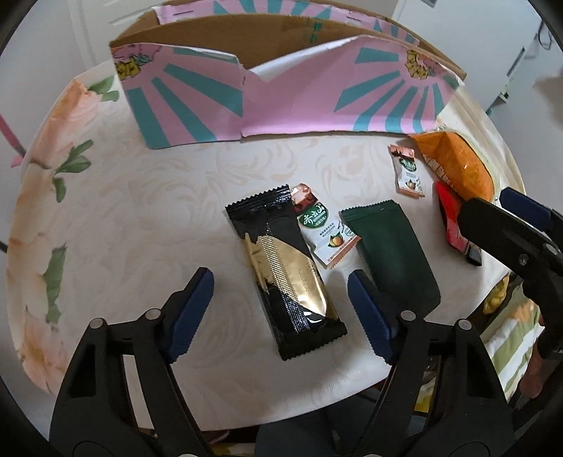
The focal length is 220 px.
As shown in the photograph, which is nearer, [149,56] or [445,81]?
[149,56]

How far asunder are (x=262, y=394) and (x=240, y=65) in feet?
0.631

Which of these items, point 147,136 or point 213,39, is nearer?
point 213,39

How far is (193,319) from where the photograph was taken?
0.081 m

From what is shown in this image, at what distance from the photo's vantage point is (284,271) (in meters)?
0.116

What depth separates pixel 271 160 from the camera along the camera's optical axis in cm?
16.3

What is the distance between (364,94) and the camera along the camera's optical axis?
0.495ft

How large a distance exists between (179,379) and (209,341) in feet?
0.114

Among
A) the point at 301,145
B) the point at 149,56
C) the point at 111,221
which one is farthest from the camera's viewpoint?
the point at 301,145

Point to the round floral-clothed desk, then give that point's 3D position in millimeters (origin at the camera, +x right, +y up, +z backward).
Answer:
(116, 225), at (-120, -8, -124)

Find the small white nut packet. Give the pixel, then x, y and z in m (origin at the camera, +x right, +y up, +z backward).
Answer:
[326,230], at (0.028, -0.010, -0.136)

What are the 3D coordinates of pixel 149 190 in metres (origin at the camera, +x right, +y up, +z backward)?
(-0.098, 0.018, -0.139)

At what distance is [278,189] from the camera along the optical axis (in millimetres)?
139

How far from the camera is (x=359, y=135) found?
0.620 feet

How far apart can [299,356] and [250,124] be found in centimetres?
16.5

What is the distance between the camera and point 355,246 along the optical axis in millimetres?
139

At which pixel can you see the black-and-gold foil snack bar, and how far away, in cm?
(285, 271), 11.6 cm

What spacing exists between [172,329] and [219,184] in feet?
0.347

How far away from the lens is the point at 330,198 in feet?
0.506

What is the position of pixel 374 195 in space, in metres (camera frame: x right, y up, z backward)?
(0.073, 0.015, -0.161)
